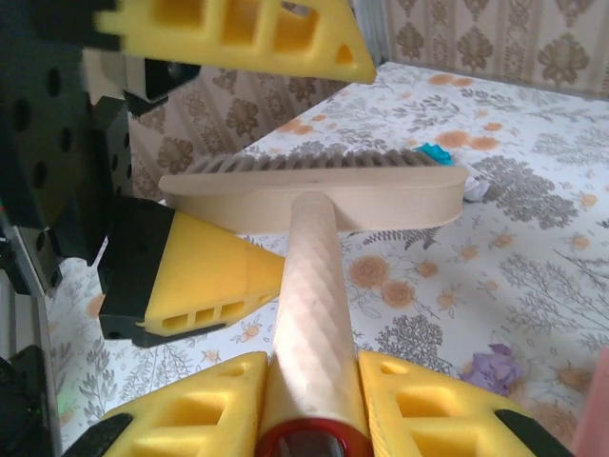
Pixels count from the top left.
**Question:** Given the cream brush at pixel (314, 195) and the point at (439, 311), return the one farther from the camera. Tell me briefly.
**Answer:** The point at (439, 311) is further away.

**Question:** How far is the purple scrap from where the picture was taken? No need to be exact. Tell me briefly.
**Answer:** Close to 25 centimetres.

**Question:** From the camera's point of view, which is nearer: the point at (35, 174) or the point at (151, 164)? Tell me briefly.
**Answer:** Looks like the point at (35, 174).

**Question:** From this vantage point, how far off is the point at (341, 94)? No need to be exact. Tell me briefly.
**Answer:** Roughly 68 centimetres from the viewpoint.

